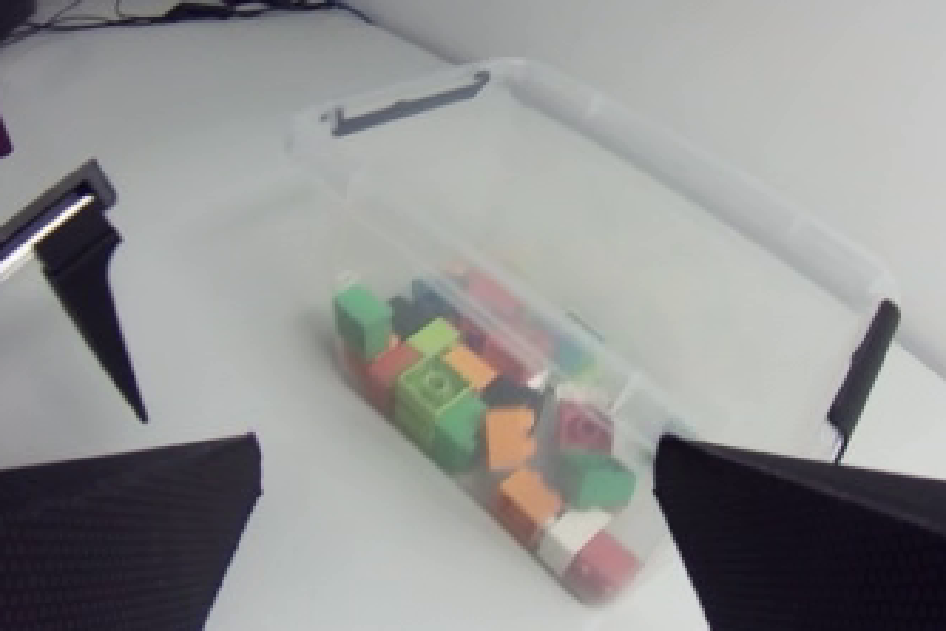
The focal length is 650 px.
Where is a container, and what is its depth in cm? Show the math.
Pixel: (595, 302)
Edge pixels: (421, 449), (692, 146)
Apparent span = sqrt((692 - 421)^2 + (449 - 146)^2) = 407 px
Actual span: about 23.2 cm
Depth = focal length * actual span / apparent span = 650 * 23.2 / 407 = 37.1 cm
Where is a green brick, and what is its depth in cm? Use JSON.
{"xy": [362, 314], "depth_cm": 35.1}
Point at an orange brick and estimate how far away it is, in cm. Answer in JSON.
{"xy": [512, 419], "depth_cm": 28.6}
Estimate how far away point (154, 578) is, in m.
0.07
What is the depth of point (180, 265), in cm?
46.7
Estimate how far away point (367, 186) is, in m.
0.26
